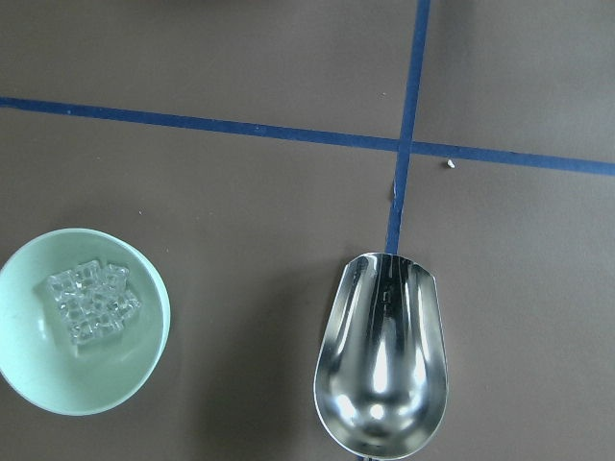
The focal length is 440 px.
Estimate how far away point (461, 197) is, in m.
0.361
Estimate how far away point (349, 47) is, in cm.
36.8
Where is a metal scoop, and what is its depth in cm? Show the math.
Location: (381, 364)
Opposite edges: (319, 356), (445, 356)
Size in the image = 445 − 319 = 126 px
True size ≈ 9.6 cm
Distance = focal length × true size / size in the image = 440 × 9.6 / 126 = 33.5 cm
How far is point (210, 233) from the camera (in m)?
0.373
